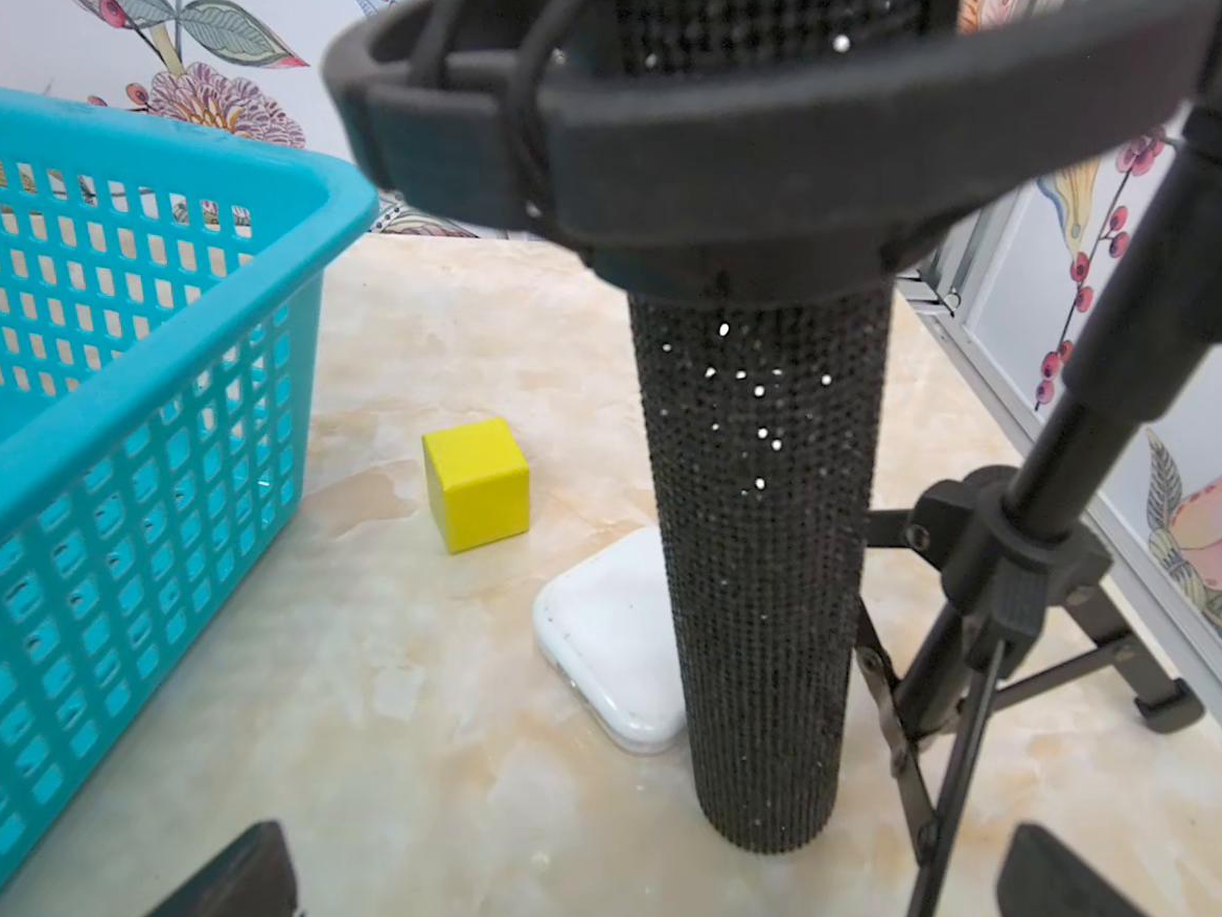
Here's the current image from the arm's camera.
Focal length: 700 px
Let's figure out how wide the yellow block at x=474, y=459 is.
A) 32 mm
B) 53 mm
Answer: A
